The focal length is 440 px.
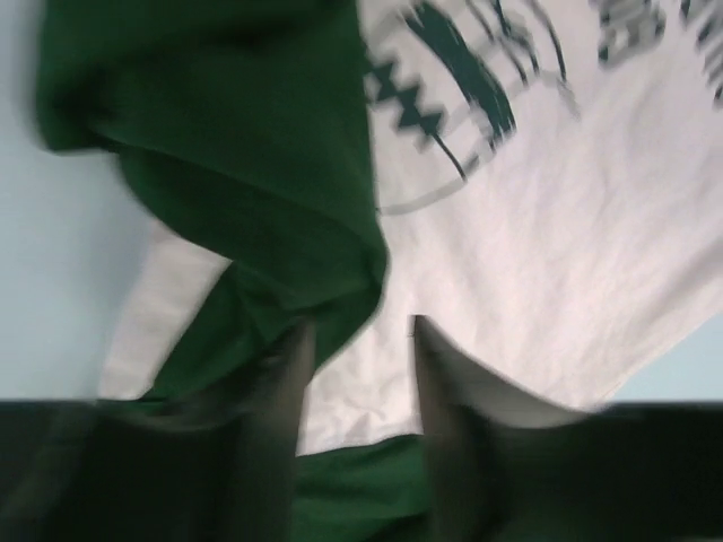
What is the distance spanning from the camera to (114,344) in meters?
0.257

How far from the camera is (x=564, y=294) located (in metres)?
0.278

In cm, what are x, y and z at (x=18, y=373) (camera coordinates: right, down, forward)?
(-20.7, 5.9, 26.1)

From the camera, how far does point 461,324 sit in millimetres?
279

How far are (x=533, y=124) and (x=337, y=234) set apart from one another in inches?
4.73

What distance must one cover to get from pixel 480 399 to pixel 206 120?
0.134 metres

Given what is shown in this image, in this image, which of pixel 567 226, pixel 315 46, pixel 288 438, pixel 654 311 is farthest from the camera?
pixel 654 311

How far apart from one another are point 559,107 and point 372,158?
10.4 centimetres

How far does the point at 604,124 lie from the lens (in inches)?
9.16

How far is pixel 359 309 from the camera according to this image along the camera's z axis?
0.808 ft

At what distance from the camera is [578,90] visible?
0.733ft

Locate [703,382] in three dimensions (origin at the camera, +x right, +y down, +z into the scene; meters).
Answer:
(0.248, 0.079, 0.321)

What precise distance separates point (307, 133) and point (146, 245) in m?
0.119

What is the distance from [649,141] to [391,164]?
0.469 feet

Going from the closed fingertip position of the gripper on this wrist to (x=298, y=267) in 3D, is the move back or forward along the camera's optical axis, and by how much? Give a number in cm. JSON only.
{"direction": "forward", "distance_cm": 5.6}

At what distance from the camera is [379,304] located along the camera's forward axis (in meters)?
0.250

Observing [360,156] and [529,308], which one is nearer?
[360,156]

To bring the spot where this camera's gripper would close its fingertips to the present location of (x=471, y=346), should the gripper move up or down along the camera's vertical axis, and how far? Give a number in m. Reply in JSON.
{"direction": "down", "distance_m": 0.029}

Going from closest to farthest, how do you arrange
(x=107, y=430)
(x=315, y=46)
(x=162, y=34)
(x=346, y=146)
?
(x=107, y=430) < (x=162, y=34) < (x=315, y=46) < (x=346, y=146)

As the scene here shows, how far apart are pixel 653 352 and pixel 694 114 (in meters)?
0.160

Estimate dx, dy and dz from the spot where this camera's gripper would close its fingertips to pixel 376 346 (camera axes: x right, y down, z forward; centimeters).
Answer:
(0.9, 2.7, 12.9)

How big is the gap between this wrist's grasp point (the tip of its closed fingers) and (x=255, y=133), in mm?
80

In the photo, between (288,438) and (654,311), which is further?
(654,311)

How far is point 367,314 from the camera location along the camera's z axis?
0.820 feet

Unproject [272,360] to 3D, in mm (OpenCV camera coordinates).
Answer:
(-22, 20, 104)

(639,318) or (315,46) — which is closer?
(315,46)

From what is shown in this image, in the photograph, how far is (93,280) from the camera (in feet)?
0.780
